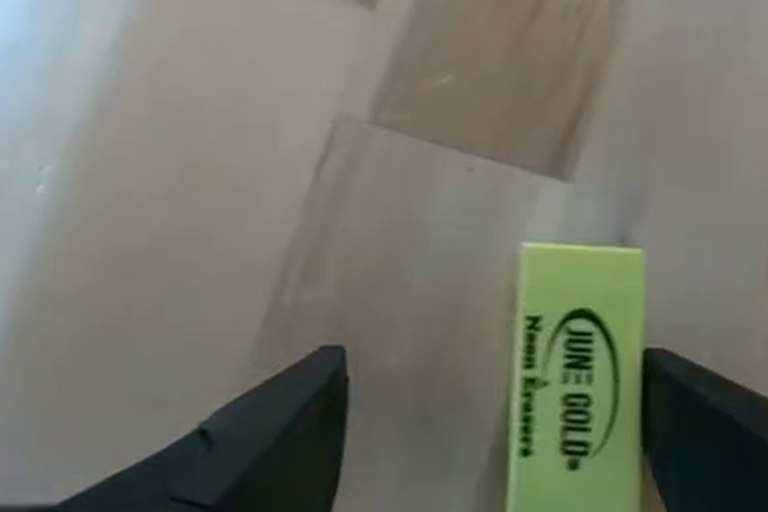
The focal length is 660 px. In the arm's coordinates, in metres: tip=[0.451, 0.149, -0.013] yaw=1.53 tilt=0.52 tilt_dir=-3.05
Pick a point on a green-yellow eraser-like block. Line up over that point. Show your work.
Green-yellow eraser-like block: at (578, 328)
Spot straight below the gripper: (507, 381)
Offset right in the image: about 0.012 m
Offset up in the image: about 0.008 m
Image right, in the arm's axes = (cos(yaw), sin(yaw)) = (cos(1.53), sin(1.53)) = (0.041, 0.999)
Image up, in the arm's axes = (-sin(yaw), cos(yaw)) = (-0.999, 0.041)
Move = offset right * image right + offset up * image up = 0.012 * (0.041, 0.999) + 0.008 * (-0.999, 0.041) = (-0.008, 0.012) m
Target = tip + move = (0.451, 0.149) + (-0.008, 0.012) = (0.443, 0.161) m
Length of the move = sqrt((-0.008)^2 + 0.012^2) = 0.014 m
Lined up to begin with (within 0.02 m)? 0.014 < 0.02, so yes
